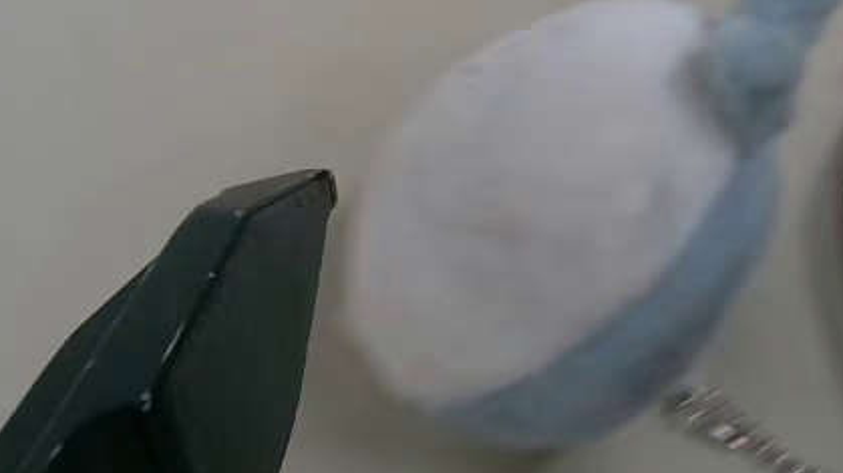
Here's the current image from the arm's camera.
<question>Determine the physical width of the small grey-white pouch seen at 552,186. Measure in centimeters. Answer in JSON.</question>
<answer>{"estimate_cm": 6.5}</answer>
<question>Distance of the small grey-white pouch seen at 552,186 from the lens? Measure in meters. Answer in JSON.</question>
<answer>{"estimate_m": 0.125}</answer>
